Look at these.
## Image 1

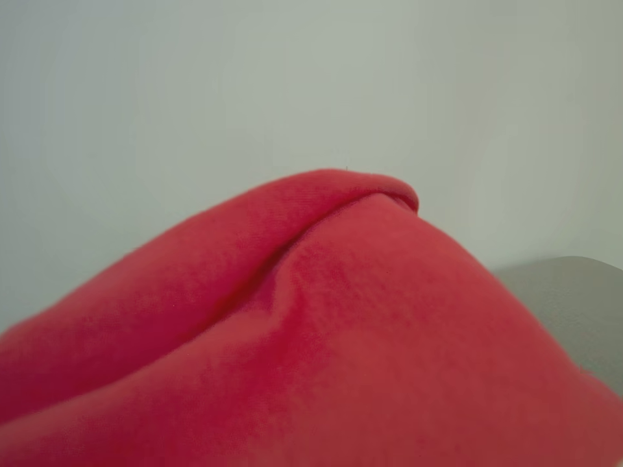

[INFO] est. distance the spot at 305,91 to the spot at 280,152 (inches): 3.4
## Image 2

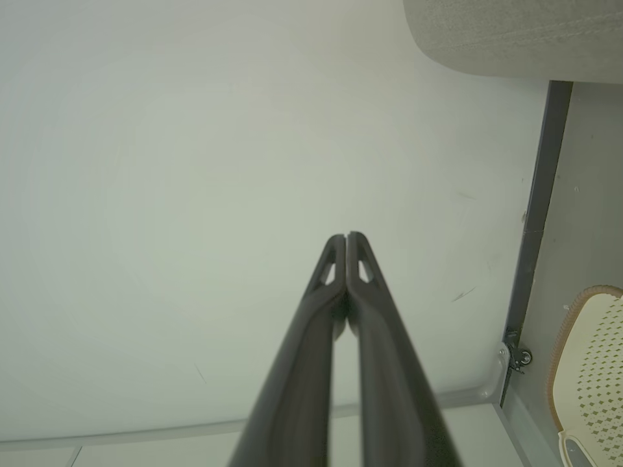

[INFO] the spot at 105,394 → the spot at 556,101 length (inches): 45.2
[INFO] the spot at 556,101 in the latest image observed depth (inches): 20.4
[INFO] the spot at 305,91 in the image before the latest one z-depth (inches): 16.6
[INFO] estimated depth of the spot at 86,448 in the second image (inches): 32.7
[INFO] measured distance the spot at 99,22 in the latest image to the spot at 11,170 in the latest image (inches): 11.4
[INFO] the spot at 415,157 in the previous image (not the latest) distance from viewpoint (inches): 20.6
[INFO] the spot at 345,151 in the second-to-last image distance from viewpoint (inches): 18.9
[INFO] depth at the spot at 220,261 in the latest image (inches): 25.2
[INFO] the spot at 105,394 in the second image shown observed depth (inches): 31.2
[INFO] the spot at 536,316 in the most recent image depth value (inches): 27.3
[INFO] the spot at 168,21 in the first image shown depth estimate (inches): 13.4
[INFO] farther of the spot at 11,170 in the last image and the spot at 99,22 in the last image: spot at 11,170 in the last image
